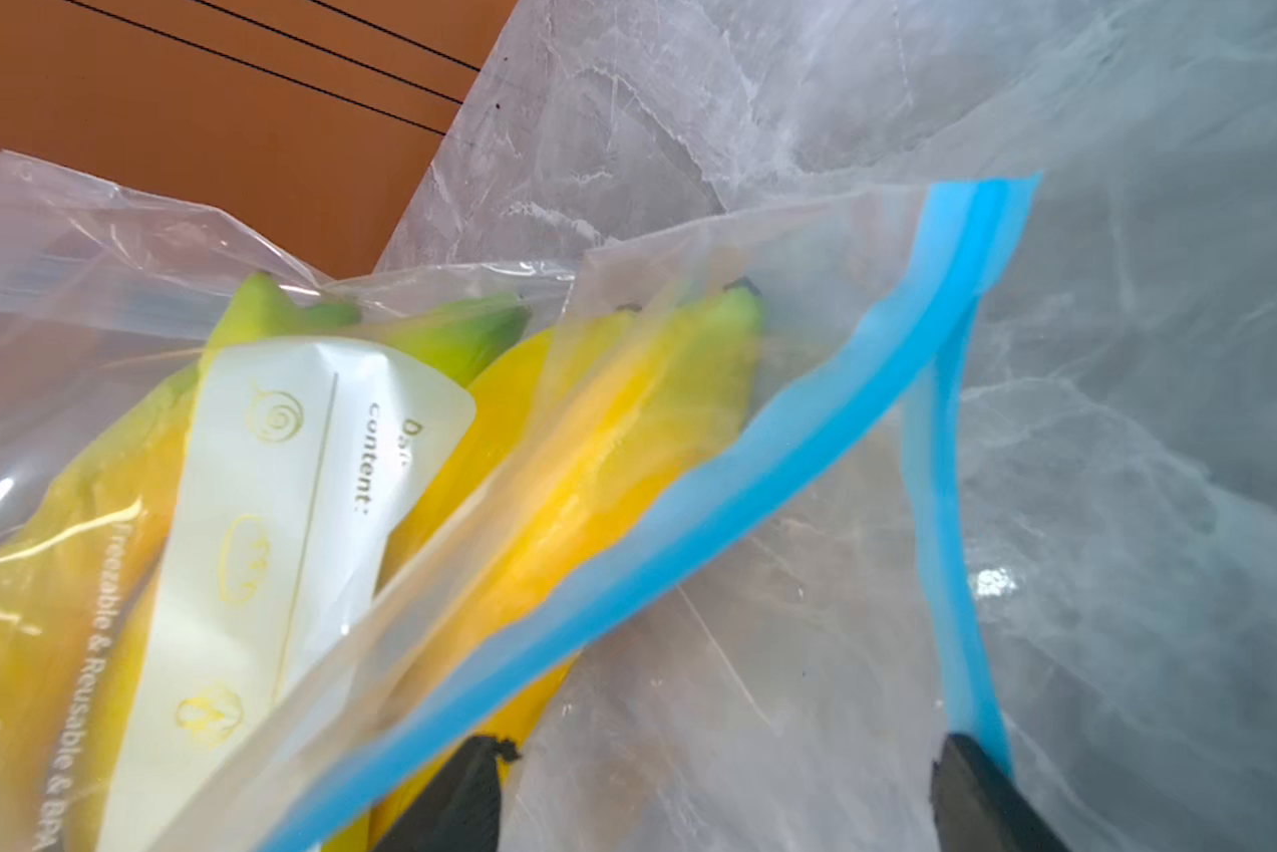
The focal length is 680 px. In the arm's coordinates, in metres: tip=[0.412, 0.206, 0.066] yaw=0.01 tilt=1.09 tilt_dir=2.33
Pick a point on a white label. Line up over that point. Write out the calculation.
White label: at (327, 428)
Where the gripper would land: (947, 722)
Offset right in the picture ≈ -0.096 m
Offset up in the picture ≈ 0.054 m
Picture right, in the arm's axes = (cos(yaw), sin(yaw)) = (cos(0.01), sin(0.01)) = (1.000, 0.010)
Picture up, in the arm's axes = (-sin(yaw), cos(yaw)) = (-0.010, 1.000)
Move = offset right × picture right + offset up × picture up = -0.096 × (1.000, 0.010) + 0.054 × (-0.010, 1.000) = (-0.097, 0.053) m
Target = tip + move = (0.412, 0.206) + (-0.097, 0.053) = (0.315, 0.259) m
Length of the move = √((-0.097)² + 0.053²) = 0.111 m
Already lined up (within 0.02 m)? 0.111 ≥ 0.02, so no
